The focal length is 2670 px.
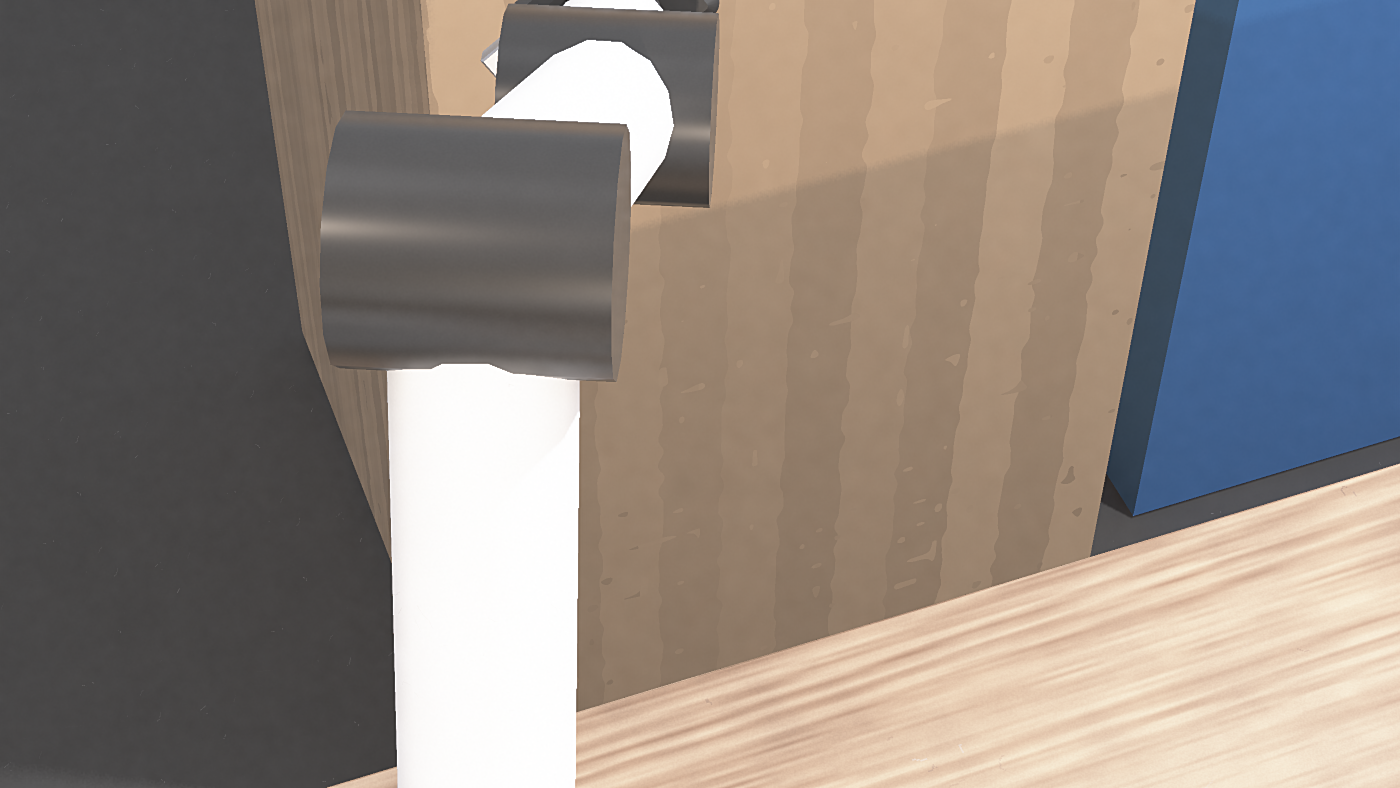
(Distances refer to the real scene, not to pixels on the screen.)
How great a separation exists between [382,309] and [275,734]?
148.2cm

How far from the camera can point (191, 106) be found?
264.7cm

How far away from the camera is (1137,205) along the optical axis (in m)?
1.84

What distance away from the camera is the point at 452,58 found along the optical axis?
152.1cm

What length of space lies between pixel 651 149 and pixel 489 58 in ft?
0.90

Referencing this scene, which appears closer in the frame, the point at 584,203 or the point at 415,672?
the point at 584,203

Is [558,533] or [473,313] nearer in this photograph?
[473,313]

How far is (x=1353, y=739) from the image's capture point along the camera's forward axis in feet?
3.50

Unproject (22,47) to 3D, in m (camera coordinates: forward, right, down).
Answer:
(2.704, -0.686, -0.351)

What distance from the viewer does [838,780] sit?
1.05m

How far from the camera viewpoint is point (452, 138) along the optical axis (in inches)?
28.33

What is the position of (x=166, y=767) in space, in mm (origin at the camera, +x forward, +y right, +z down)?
(2120, -423, 296)

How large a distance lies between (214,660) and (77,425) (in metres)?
0.30

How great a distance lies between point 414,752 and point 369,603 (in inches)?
57.12

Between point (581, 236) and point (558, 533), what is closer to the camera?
point (581, 236)

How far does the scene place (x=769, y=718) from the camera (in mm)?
1070

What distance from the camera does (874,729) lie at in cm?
106.7

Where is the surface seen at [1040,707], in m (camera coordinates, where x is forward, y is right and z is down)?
(1.075, 0.137, 0.126)

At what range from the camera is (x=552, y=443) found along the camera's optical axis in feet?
2.46

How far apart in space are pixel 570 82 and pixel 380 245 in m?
0.17

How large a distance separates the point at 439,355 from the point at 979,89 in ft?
3.35
